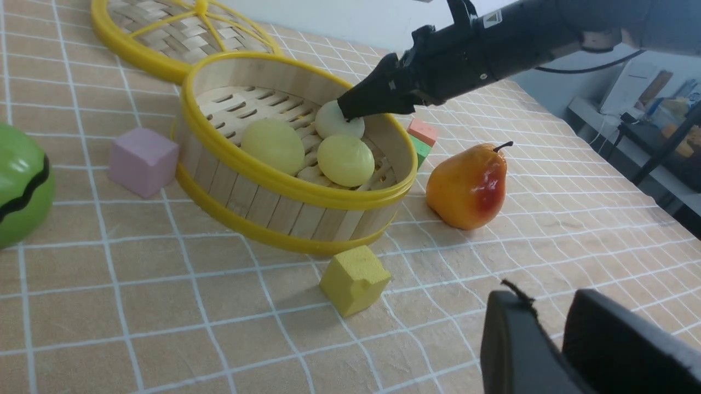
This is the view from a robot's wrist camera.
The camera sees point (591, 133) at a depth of 137.5 centimeters.
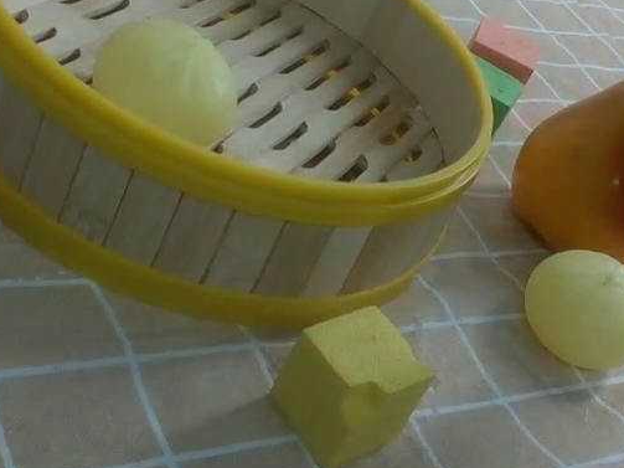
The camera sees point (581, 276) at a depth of 46.7 centimeters.
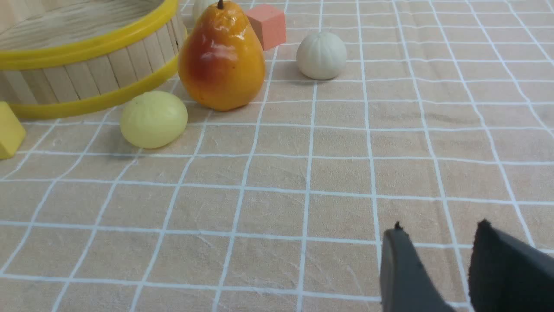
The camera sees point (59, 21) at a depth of 46.8 centimeters.
